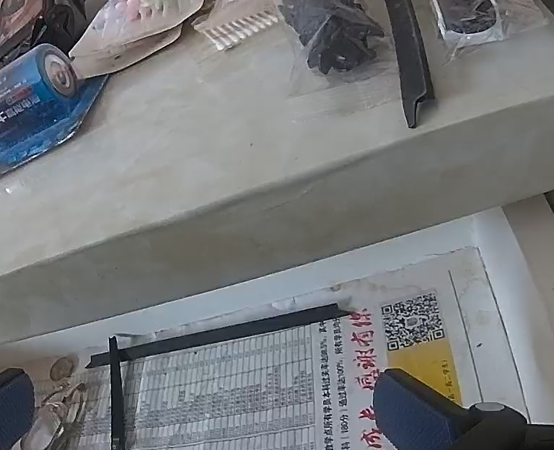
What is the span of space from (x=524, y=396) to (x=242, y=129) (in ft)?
0.533

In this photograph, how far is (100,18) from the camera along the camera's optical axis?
0.949 ft

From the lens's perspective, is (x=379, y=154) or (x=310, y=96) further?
(x=310, y=96)

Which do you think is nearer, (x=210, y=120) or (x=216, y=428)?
(x=210, y=120)

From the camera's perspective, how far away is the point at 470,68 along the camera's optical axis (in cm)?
13.8

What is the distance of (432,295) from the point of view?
0.873ft

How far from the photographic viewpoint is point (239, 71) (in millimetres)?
205

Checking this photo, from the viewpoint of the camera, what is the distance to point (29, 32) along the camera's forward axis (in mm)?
340

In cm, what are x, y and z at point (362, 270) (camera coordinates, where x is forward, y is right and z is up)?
(28.9, 4.6, -2.4)

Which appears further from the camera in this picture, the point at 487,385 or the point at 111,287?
the point at 487,385

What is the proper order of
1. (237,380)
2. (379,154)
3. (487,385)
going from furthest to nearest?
(237,380) > (487,385) > (379,154)

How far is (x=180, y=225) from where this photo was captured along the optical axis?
0.156 metres

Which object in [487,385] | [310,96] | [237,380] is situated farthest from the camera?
[237,380]

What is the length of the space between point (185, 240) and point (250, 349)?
0.145 meters

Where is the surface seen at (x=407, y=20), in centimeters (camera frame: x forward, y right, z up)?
(15.6, 4.2, 6.3)

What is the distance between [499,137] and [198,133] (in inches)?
3.94

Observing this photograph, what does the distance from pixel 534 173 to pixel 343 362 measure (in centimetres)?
15.2

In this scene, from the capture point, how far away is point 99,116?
0.772 feet

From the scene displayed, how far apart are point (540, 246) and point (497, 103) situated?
0.184 ft

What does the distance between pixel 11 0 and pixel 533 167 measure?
1.408 feet

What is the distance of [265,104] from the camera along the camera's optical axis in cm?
17.7

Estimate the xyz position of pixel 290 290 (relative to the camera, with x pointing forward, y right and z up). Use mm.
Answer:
(300, 8, -37)

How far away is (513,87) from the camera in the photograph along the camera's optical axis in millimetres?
126
